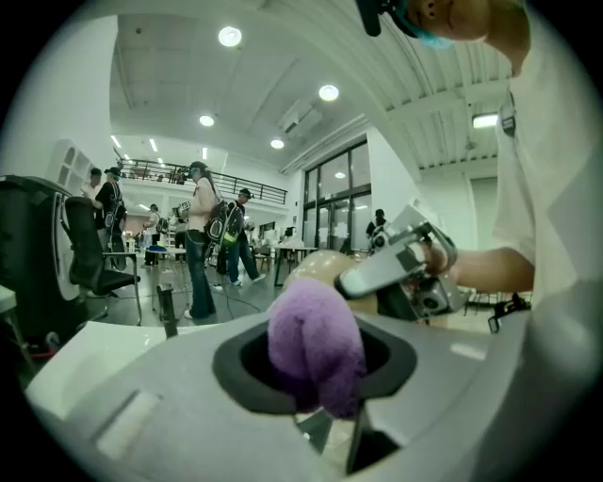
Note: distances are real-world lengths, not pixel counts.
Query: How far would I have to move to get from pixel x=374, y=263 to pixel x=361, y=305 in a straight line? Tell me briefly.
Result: approx 4 cm
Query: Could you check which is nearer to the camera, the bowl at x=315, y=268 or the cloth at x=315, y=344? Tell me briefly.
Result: The cloth sits closer.
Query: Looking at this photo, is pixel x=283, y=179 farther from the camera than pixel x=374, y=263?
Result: Yes
